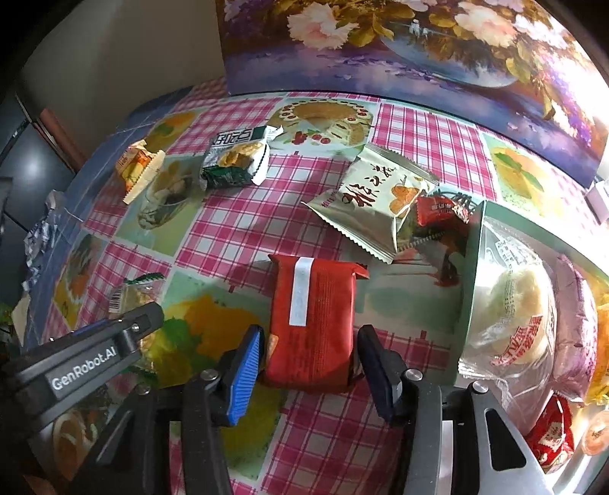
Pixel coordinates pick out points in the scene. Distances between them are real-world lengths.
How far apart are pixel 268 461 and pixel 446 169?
10.04 inches

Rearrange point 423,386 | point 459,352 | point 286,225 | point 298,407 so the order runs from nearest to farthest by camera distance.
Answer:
point 423,386, point 459,352, point 298,407, point 286,225

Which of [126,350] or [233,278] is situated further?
[233,278]

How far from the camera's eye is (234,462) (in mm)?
102

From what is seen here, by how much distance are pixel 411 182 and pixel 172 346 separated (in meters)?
0.202

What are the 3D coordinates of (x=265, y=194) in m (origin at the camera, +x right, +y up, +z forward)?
(-0.034, 0.058, 0.177)

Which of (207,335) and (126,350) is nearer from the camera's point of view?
(126,350)

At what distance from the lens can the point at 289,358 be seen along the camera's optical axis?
105 millimetres

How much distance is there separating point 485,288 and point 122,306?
0.780ft

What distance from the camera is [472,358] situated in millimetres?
74

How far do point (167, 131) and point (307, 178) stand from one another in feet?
0.905

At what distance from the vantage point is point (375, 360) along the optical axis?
0.087m

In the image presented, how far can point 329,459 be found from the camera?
0.326 feet

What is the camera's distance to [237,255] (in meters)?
0.159

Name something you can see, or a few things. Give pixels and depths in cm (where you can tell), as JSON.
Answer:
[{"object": "red snack packet", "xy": [312, 320], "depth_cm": 10.9}, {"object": "wrapped white bun", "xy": [510, 305]}, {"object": "orange packet", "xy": [137, 168], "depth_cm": 19.1}, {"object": "flower painting", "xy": [419, 46]}, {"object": "green-and-silver chip bag", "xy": [236, 160], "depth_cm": 16.4}, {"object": "cream packet", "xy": [377, 194], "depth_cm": 13.9}]

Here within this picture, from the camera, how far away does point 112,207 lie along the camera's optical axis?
21.9 cm

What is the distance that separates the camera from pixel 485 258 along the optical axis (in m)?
0.105

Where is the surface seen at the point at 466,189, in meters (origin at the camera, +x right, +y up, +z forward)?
(0.132, 0.066, 0.156)
